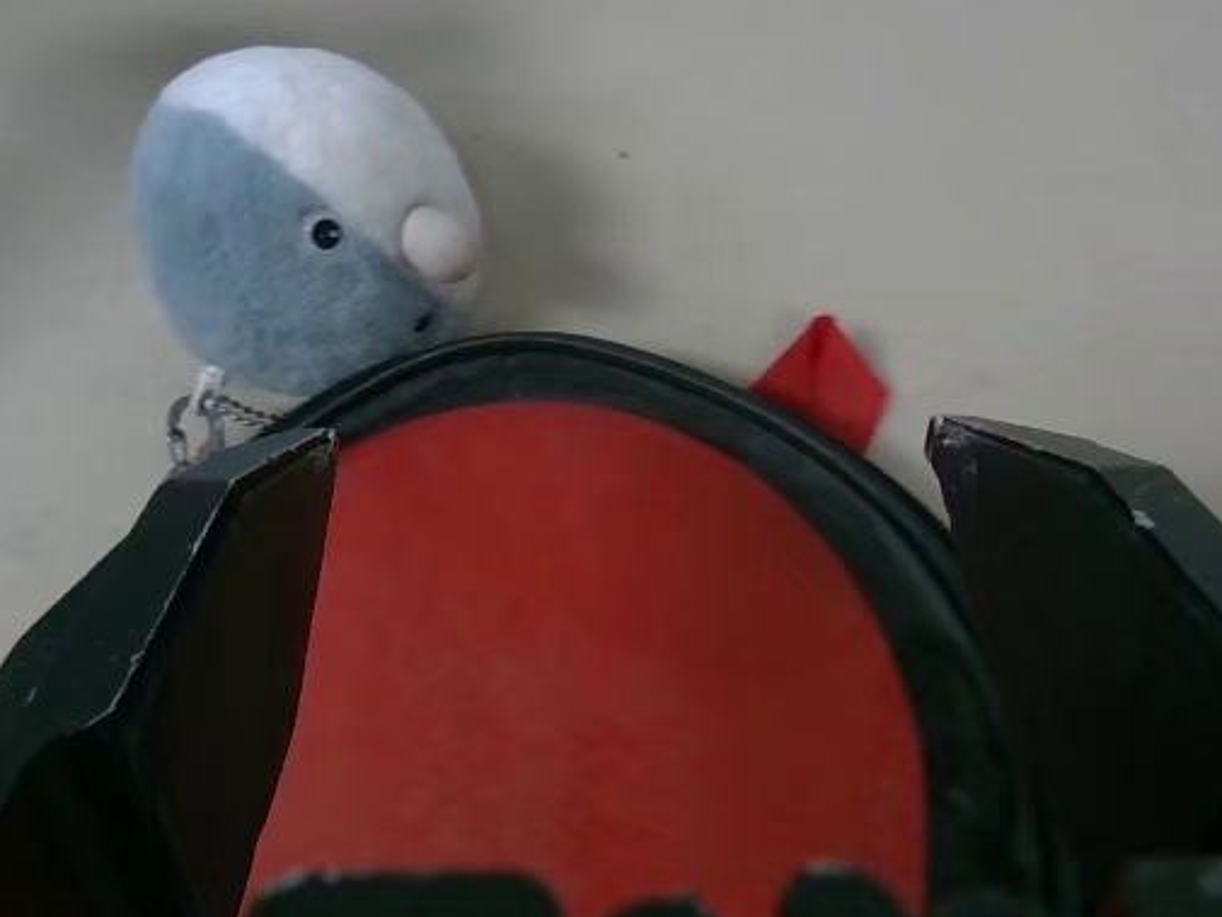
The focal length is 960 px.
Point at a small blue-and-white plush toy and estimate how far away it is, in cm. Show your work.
Location: (301, 194)
Edges: (237, 52), (366, 365)
Size in the image = √((366 - 237)² + (365 - 52)²) = 339 px
True size ≈ 6.7 cm
Distance = focal length × true size / size in the image = 960 × 6.7 / 339 = 19.0 cm
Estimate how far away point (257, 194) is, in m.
0.18
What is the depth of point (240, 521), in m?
0.07
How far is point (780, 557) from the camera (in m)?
0.17
